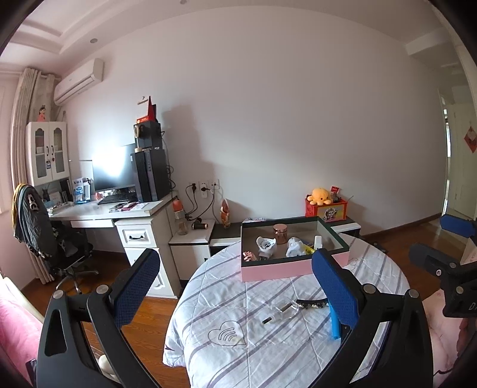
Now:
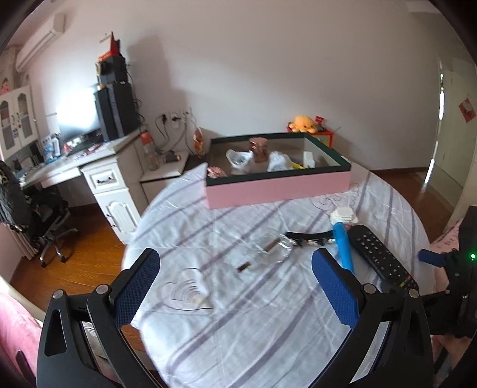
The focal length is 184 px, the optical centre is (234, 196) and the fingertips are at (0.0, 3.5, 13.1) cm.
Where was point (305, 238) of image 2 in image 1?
[310, 303]
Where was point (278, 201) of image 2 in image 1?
[293, 277]
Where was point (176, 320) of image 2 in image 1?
[221, 352]
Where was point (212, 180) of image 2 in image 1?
[246, 262]
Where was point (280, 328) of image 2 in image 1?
[288, 356]
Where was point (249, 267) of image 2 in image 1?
[270, 321]
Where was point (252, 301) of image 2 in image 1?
[271, 340]
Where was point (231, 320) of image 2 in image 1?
[258, 351]
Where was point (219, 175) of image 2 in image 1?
[251, 259]
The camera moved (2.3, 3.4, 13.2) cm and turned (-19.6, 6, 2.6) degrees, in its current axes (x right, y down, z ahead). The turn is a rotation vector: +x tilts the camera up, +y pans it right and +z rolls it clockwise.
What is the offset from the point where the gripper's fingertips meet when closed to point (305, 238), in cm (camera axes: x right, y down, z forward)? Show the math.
Match in image 1: (310, 303)
Lens distortion: too large to triangulate
Depth by eye: about 23.4 cm
Right of the camera: about 9.8 cm
Down from the camera: about 5.8 cm
From the fingertips = (right, down, depth) - fingertips = (9.8, 5.8, 23.4) - (0.0, 3.5, 13.1) = (9.8, 2.3, 10.3) cm
Between the fingers? no
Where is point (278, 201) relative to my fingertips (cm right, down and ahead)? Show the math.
Match in image 1: (293, 277)
Lens distortion: too large to triangulate
Depth by eye: about 32.2 cm
Right of the camera: about 8.0 cm
Down from the camera: about 0.9 cm
From the fingertips = (right, down, depth) - fingertips = (8.0, 0.9, 32.2) - (0.0, 3.5, 13.1) = (8.0, -2.6, 19.1) cm
Between the fingers? no
